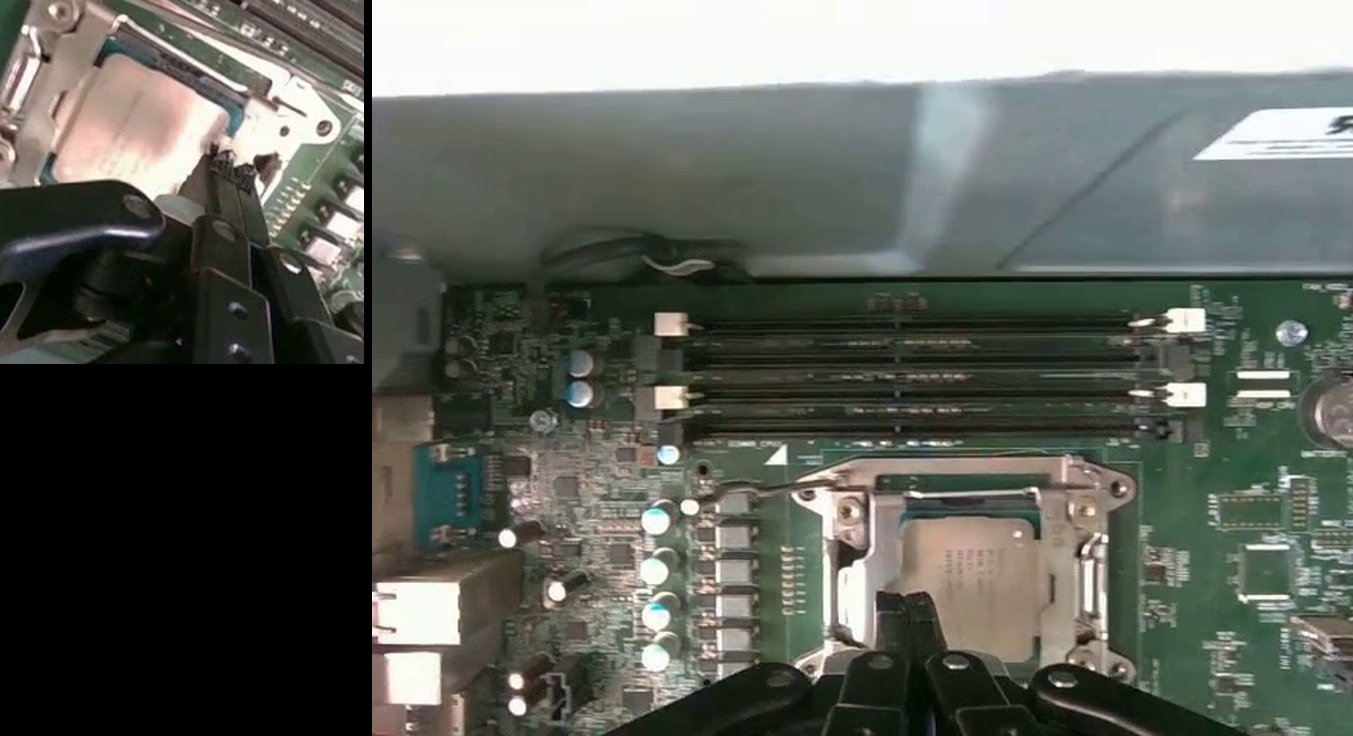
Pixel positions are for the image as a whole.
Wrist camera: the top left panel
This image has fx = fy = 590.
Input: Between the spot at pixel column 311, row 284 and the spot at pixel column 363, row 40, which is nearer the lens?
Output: That would be the spot at pixel column 311, row 284.
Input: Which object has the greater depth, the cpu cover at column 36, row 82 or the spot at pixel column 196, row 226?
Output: the cpu cover at column 36, row 82
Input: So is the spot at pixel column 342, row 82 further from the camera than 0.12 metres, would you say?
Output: Yes
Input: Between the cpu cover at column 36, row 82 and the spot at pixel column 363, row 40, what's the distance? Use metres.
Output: Straight line: 0.090 metres.
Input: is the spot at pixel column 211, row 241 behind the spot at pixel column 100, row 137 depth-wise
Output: No
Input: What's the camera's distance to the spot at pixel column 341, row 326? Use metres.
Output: Roughly 0.116 metres.
